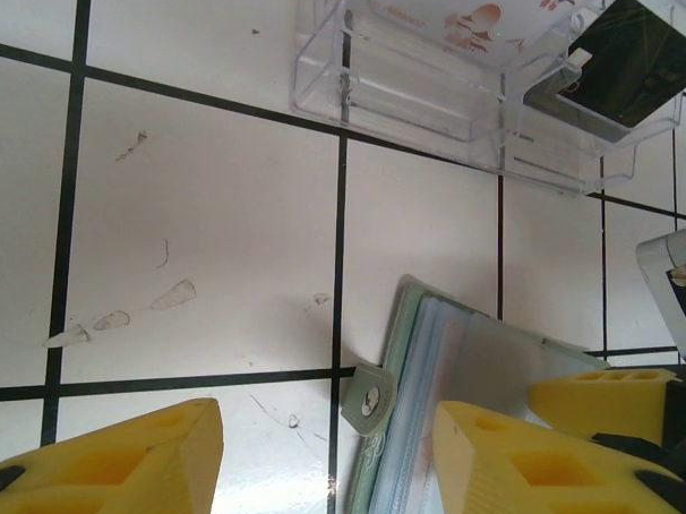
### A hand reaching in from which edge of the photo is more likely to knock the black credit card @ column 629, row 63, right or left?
Right.

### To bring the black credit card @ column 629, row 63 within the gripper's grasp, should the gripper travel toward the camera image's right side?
Yes.

